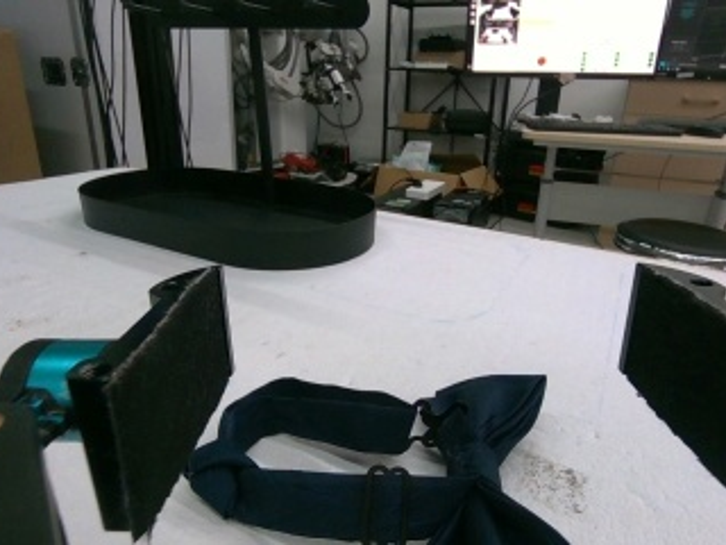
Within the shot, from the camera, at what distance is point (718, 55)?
1.495m

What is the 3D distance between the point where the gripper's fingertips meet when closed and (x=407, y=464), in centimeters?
9.4

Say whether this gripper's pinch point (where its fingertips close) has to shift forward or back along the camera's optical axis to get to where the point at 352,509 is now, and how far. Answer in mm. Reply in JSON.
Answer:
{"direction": "forward", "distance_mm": 28}

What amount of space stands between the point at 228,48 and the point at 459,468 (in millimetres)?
3077

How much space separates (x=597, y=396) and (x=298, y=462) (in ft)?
0.453

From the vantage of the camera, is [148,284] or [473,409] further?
[148,284]

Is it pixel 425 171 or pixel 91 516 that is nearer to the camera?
pixel 91 516

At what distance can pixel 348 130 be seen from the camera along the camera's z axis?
355.0cm

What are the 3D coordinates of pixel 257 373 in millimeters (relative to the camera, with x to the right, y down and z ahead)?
(-50, 48, 234)

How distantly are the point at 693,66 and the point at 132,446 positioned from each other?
6.398 ft

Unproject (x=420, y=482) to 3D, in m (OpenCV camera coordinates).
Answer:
(0.017, 0.060, 0.141)

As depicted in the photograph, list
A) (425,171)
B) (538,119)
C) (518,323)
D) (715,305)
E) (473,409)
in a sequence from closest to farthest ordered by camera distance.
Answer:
(715,305) → (473,409) → (518,323) → (538,119) → (425,171)

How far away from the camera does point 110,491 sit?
65 millimetres

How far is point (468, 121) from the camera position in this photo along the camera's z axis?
3.017 m

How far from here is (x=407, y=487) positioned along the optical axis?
0.139 m

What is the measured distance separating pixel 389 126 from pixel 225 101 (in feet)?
3.452

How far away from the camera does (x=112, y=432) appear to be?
62 mm

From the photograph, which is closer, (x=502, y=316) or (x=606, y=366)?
(x=606, y=366)

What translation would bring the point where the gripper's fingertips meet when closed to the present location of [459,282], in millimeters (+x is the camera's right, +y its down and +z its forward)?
(56, 1, 232)

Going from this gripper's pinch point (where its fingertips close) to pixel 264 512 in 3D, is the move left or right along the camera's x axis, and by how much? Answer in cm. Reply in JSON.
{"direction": "left", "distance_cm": 4.1}

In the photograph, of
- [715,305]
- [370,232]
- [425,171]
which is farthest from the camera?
[425,171]

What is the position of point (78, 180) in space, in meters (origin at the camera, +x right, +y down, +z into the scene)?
(-0.355, -0.115, 0.620)

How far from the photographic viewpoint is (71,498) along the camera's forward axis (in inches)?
6.48

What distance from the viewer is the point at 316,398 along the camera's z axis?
184mm

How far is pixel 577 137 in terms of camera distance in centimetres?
133.8

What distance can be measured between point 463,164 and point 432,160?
210 mm

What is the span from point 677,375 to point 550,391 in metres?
0.147
